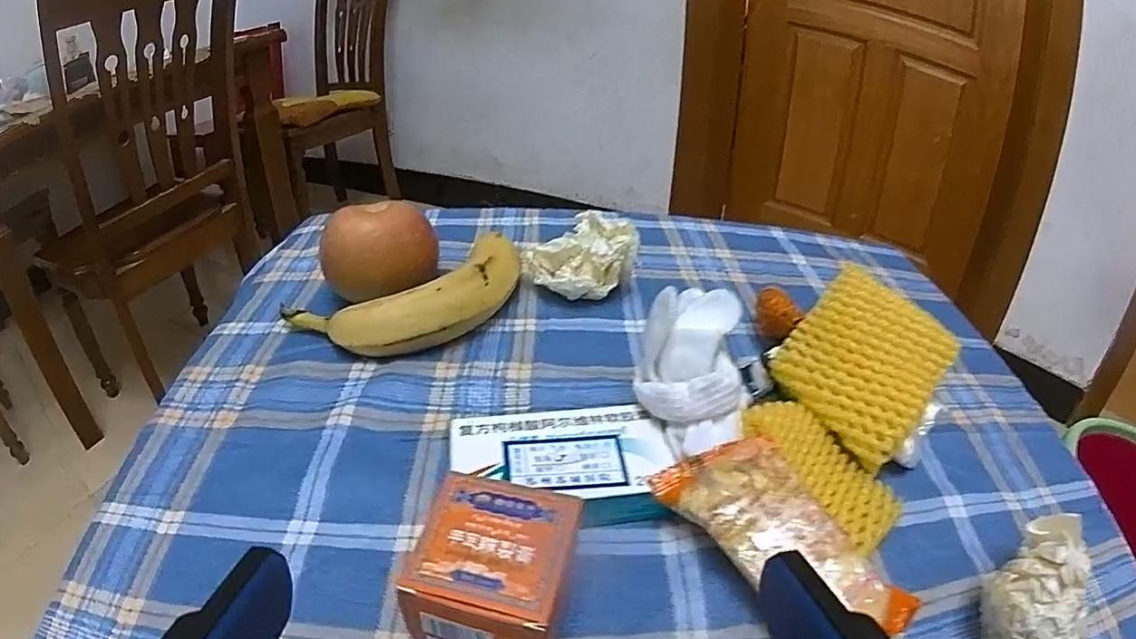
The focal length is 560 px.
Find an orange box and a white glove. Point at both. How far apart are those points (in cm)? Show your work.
Orange box: pixel (482, 580), depth ≈ 14.6 cm
White glove: pixel (689, 384), depth ≈ 21.4 cm
Offset across the image ≈ 9.4 cm
Depth offset = 21.4 − 14.6 = 6.8 cm
Total distance = √(offset across the image² + depth offset²) = √(9.4² + 6.8²) = 11.6 cm
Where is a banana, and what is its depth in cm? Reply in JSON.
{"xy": [427, 314], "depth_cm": 28.4}
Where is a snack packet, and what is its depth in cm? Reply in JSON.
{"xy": [740, 490], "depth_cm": 19.0}
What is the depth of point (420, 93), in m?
1.666
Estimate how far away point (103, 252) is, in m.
0.721
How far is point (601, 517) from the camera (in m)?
0.210
